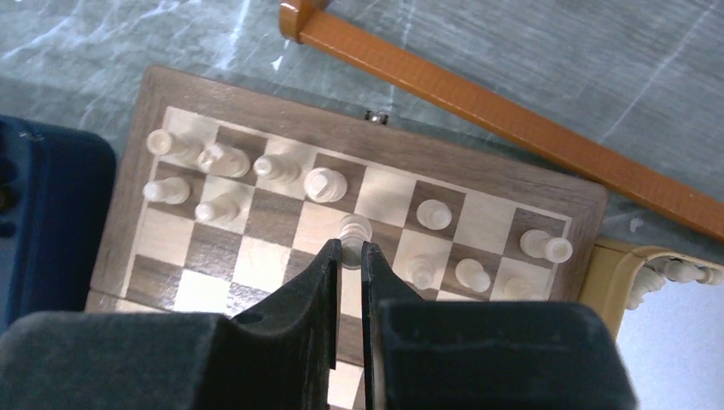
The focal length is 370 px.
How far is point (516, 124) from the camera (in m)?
0.218
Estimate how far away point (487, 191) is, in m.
0.220
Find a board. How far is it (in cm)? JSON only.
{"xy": [182, 265], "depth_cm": 22.6}
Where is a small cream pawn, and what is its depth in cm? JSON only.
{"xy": [169, 191], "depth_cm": 20.7}
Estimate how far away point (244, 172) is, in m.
0.218
